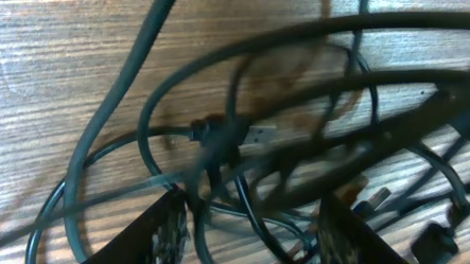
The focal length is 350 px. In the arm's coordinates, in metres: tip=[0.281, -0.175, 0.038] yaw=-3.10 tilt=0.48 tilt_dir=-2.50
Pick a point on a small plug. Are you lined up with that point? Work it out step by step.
Small plug: pixel (233, 134)
Where the gripper would land: (204, 145)
Offset right in the image ~ 0.013 m
Offset up in the image ~ 0.003 m
Image right, in the arm's axes = (cos(yaw), sin(yaw)) = (cos(-3.10), sin(-3.10)) = (-0.999, -0.042)
Image up, in the arm's axes = (-sin(yaw), cos(yaw)) = (0.042, -0.999)
Move = offset right * image right + offset up * image up = 0.013 * (-0.999, -0.042) + 0.003 * (0.042, -0.999) = (-0.013, -0.004) m
Goal = tip + move = (0.281, -0.175) + (-0.013, -0.004) = (0.268, -0.179) m
Length of the move = sqrt((-0.013)**2 + (-0.004)**2) = 0.014 m
Lined up (within 0.02 m)? 0.014 < 0.02, so yes
